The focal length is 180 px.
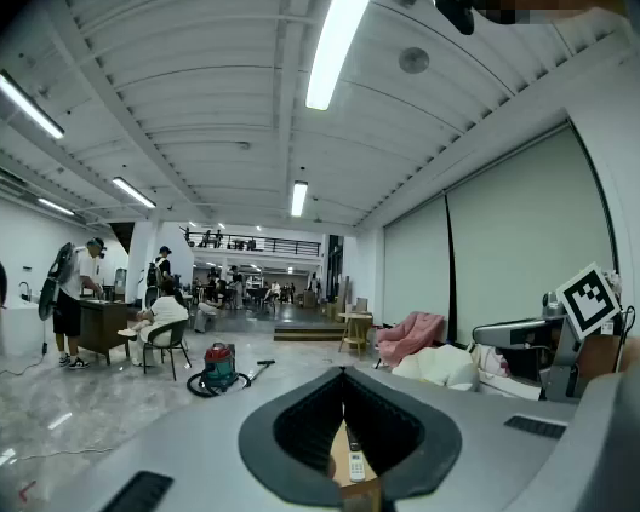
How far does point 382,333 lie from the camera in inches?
88.46

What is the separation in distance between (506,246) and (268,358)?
3408mm

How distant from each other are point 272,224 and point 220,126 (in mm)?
2745

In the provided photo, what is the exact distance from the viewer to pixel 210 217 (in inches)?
165.10

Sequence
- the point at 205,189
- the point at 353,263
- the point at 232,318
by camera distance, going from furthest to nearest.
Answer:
the point at 353,263, the point at 232,318, the point at 205,189

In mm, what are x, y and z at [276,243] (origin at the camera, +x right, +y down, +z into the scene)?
(-1334, -385, 5687)

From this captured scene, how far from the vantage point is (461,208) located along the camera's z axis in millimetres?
1954

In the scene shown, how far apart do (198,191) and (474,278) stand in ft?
15.523

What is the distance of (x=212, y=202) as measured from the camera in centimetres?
378.9

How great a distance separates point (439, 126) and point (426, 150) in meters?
0.416

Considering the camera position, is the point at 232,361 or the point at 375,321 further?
the point at 375,321

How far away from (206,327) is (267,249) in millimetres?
2777

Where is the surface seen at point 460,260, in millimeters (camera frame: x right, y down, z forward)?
(1732, 20, 1907)

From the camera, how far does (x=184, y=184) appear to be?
9.659 feet

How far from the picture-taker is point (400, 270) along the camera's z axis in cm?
312.8

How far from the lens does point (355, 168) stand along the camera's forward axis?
257.9 cm

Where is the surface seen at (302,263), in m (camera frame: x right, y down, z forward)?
(-0.544, 0.220, 5.642)

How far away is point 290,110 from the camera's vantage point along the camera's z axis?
1503 millimetres

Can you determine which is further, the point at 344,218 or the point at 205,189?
the point at 344,218

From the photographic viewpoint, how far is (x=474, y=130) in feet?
4.564

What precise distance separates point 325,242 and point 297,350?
3.424 metres

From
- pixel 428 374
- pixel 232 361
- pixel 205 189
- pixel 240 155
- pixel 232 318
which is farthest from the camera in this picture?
pixel 232 318

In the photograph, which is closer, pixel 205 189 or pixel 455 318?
pixel 455 318
